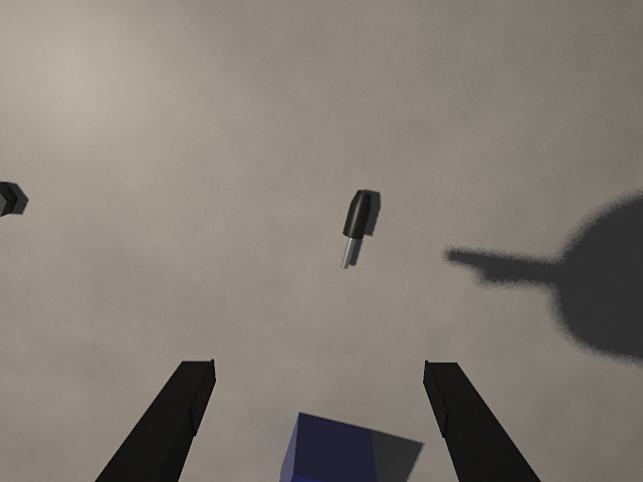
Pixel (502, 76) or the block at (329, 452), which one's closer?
pixel (502, 76)
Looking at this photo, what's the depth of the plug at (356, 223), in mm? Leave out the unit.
204
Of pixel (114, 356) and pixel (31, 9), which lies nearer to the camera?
pixel (31, 9)
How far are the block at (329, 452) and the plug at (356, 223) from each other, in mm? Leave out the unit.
126
